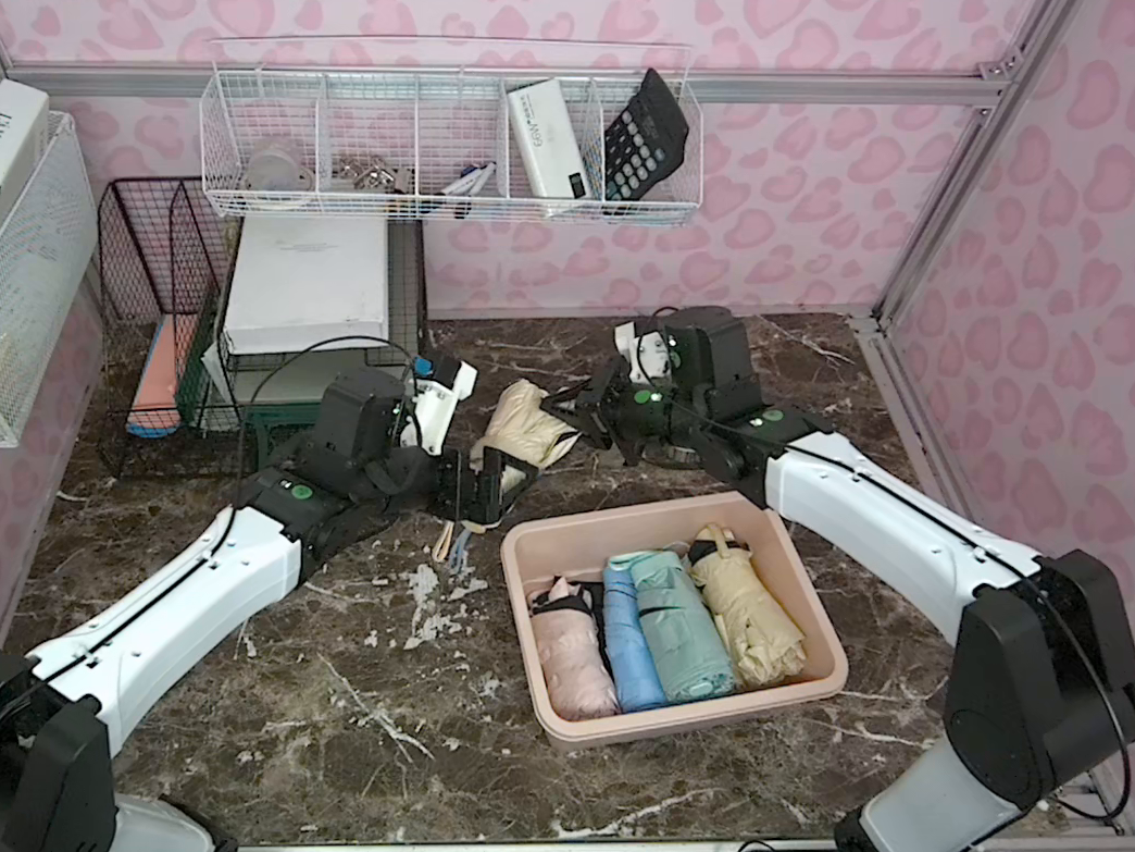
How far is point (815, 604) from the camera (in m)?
0.785
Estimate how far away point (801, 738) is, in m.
0.844
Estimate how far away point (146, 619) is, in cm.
48.7
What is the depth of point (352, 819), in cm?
79.8
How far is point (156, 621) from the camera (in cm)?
48.9
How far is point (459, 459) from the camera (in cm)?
70.0
